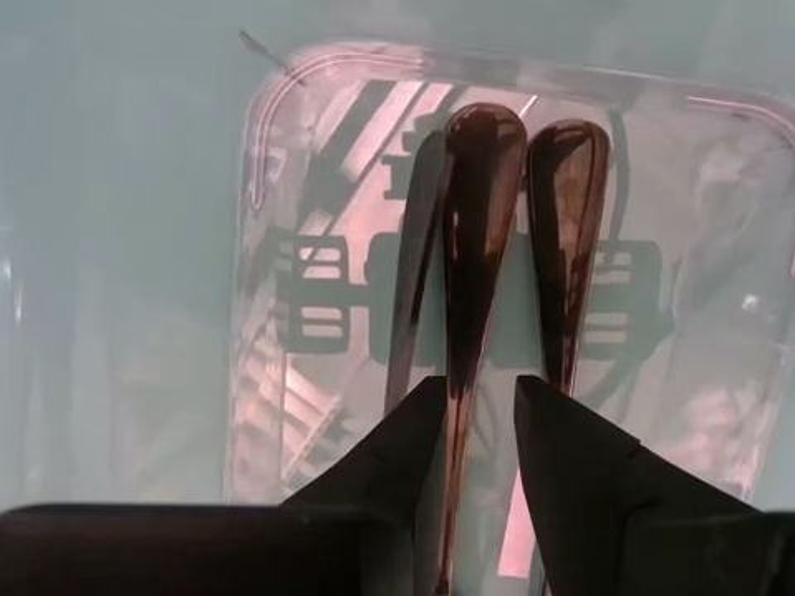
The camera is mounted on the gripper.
- Where is the black utensil located at 466,249 vertically relative to where my hand is pointing, in the wrist camera image?
- 2 cm up
- if the hand moves 6 cm straight ahead, does it still fall short of the black utensil located at 466,249
Return a boolean.
- False
